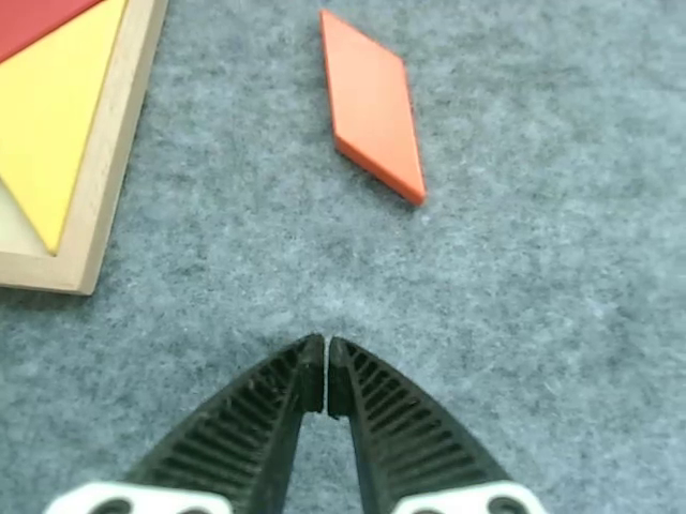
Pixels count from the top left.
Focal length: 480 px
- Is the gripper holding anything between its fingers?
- No, there is nothing between the gripper's fingers.
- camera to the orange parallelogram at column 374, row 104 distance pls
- About 0.155 metres.
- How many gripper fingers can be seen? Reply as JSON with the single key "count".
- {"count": 2}
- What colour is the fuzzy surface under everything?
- Mottled blue-grey
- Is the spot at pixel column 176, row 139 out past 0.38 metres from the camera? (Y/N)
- N.
